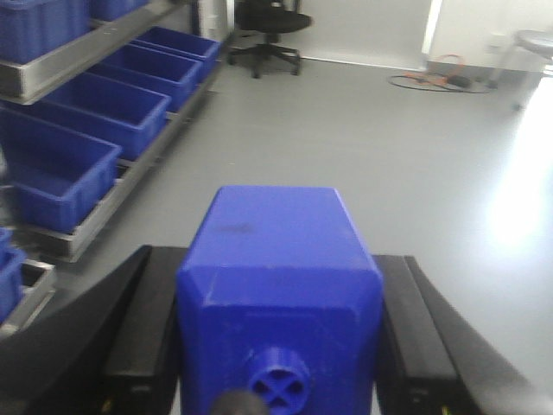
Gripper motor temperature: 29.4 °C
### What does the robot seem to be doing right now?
It seems to be holding a blue object in its gripper, perhaps to move it somewhere.

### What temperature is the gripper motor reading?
29.4 °C

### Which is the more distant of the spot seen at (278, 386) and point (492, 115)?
Point (492, 115)

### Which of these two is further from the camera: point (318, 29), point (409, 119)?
Point (318, 29)

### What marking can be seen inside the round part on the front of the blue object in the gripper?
A cross or spoke shape

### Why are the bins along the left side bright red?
They aren't red; the bins on the left are blue.

